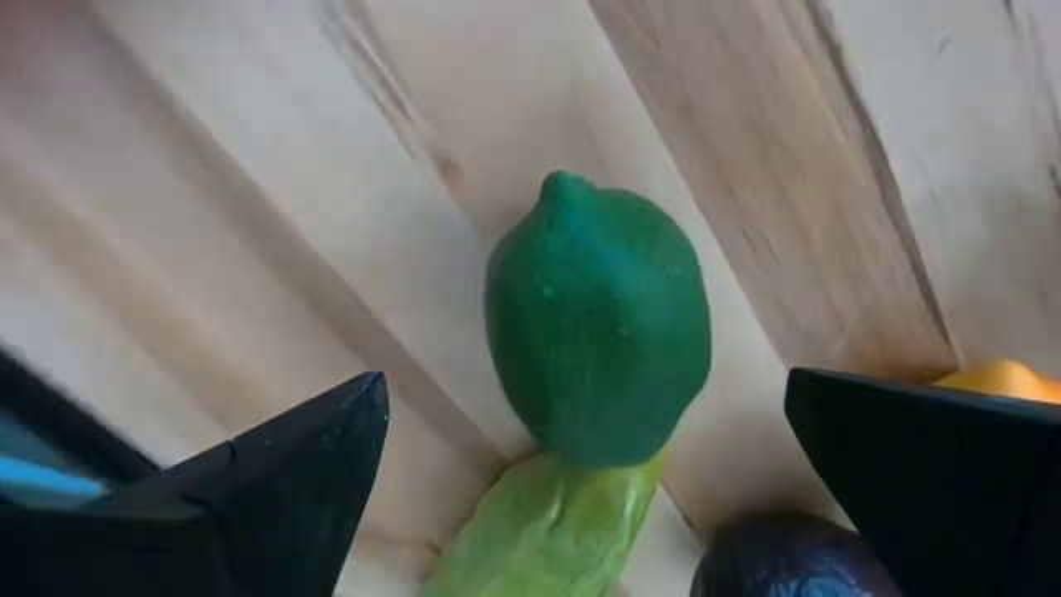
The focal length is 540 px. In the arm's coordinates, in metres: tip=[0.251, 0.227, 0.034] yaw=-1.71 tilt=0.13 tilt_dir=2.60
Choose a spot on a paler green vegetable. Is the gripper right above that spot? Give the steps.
Paler green vegetable: at (547, 531)
Going straight down, the gripper lands at: (593, 391)
Gap right in the image ≈ -0.009 m
Gap up in the image ≈ -0.056 m
Image right, in the arm's axes = (cos(yaw), sin(yaw)) = (cos(-1.71), sin(-1.71)) = (-0.139, -0.990)
Image up, in the arm's axes = (-sin(yaw), cos(yaw)) = (0.990, -0.139)
Move = gap right × image right + gap up × image up = -0.009 × (-0.139, -0.990) + (-0.056) × (0.990, -0.139) = (-0.054, 0.017) m
New position = tip + move = (0.251, 0.227) + (-0.054, 0.017) = (0.197, 0.244) m
Distance to move = √((-0.054)² + 0.017²) = 0.057 m
Lined up (within 0.02 m)? 0.057 ≥ 0.02, so no
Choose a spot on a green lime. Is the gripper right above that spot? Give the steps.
Green lime: at (597, 320)
Going straight down, the gripper lands at: (593, 391)
Gap right in the image ≈ 0.000 m
Gap up in the image ≈ 0.016 m
Image right, in the arm's axes = (cos(yaw), sin(yaw)) = (cos(-1.71), sin(-1.71)) = (-0.139, -0.990)
Image up, in the arm's axes = (-sin(yaw), cos(yaw)) = (0.990, -0.139)
Move = gap right × image right + gap up × image up = 0.000 × (-0.139, -0.990) + 0.016 × (0.990, -0.139) = (0.016, -0.002) m
New position = tip + move = (0.251, 0.227) + (0.016, -0.002) = (0.267, 0.225) m
Distance to move = √(0.016² + (-0.002)²) = 0.016 m
Lined up (within 0.02 m)? 0.016 < 0.02, so yes
